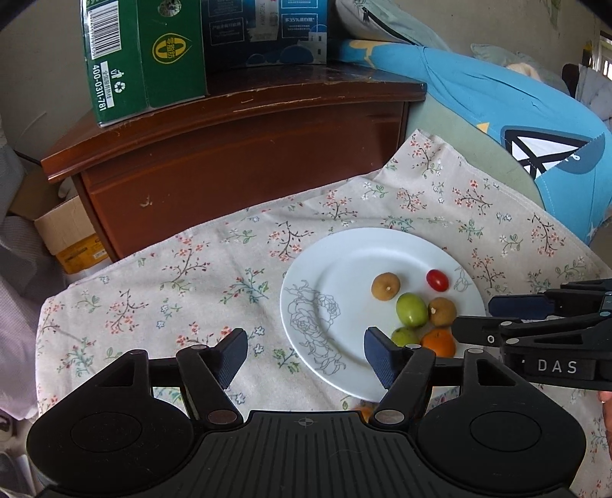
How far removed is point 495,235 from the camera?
0.328 m

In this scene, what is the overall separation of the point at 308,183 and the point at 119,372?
0.350 metres

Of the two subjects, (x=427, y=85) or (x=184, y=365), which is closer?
(x=184, y=365)

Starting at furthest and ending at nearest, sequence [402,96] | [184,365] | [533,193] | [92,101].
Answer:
[402,96], [533,193], [92,101], [184,365]

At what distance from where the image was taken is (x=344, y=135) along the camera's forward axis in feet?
1.161

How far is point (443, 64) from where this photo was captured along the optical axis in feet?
0.966

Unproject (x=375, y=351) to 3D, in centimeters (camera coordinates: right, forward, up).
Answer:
(3.0, 11.9, -3.8)

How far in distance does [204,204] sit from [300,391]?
0.778ft

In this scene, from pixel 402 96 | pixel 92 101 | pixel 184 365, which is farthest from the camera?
pixel 402 96

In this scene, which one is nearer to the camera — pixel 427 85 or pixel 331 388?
pixel 331 388

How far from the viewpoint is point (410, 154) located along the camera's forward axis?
37.1cm

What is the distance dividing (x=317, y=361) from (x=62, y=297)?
314 millimetres

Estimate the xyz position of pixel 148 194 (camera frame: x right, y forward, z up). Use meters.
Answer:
(-0.175, 0.275, 0.078)

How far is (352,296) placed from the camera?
0.908ft

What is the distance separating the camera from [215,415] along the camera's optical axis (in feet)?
0.200

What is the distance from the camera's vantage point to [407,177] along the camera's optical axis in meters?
0.412

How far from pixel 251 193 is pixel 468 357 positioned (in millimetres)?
317

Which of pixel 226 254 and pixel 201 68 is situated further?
pixel 226 254

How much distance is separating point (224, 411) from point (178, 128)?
260mm

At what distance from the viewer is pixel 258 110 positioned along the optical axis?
0.857 feet

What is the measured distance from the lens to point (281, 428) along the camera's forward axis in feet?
0.188

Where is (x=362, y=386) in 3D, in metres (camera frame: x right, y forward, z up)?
(0.043, 0.204, -0.094)

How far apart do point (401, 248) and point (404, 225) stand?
0.046 m
